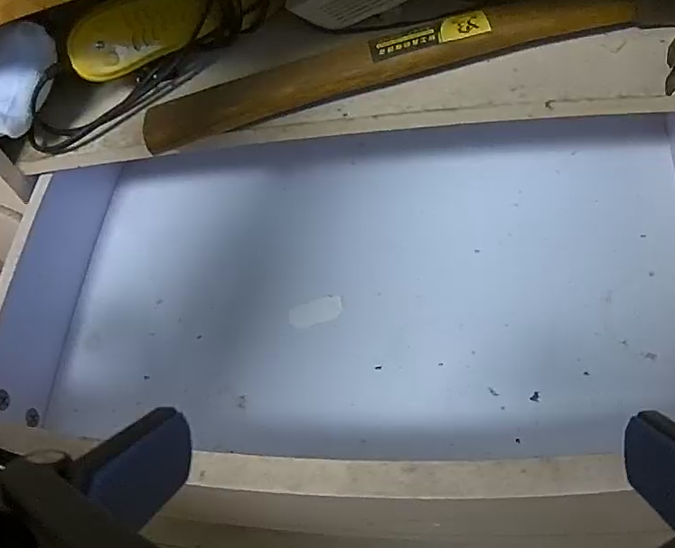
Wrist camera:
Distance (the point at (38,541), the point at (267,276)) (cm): 34
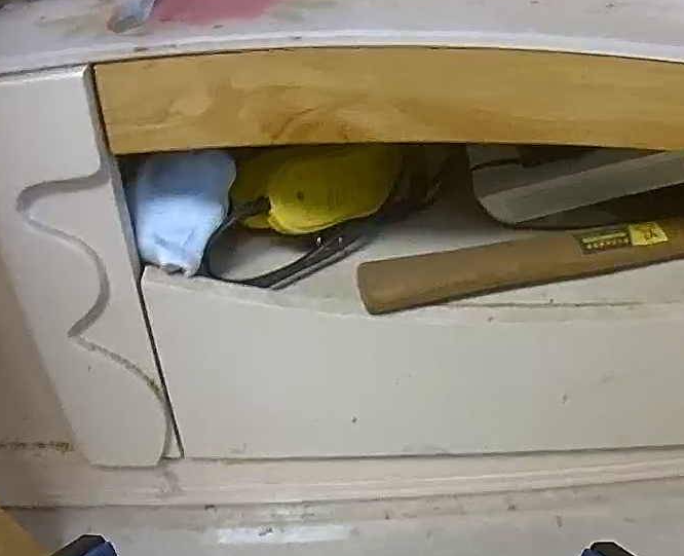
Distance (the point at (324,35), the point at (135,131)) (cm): 10
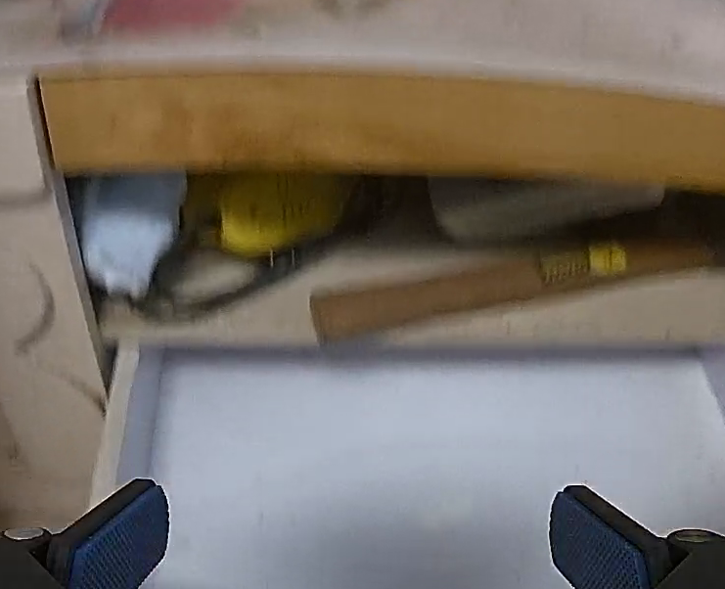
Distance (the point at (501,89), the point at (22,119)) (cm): 20
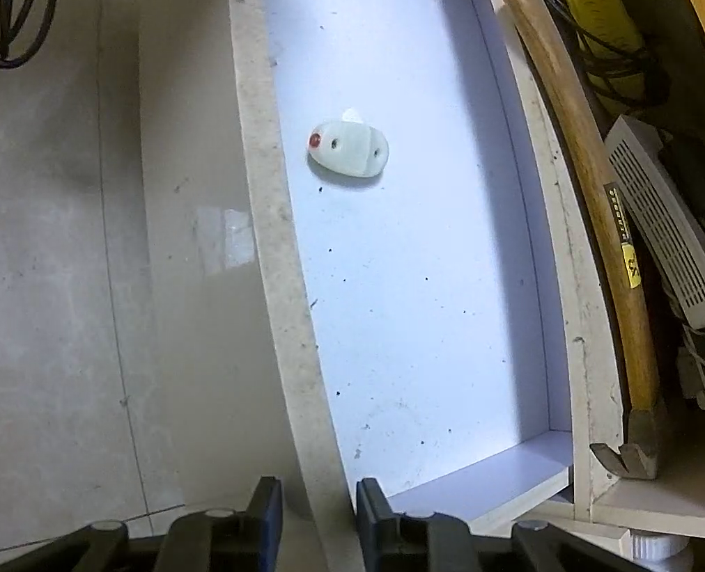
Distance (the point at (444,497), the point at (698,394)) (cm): 19
